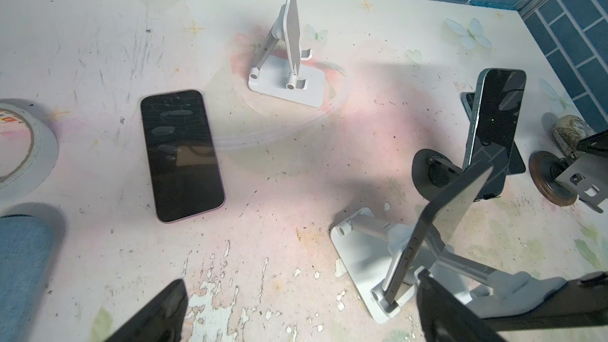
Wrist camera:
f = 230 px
### If this photo were rotated 90 degrees clockwise, would the tape roll at column 30, row 173 end up nearer the bottom or top?
top

### In image terms, which way, right or left, should the gripper shift to go from the tape roll at column 30, row 173 over to the phone at column 188, row 187?
right

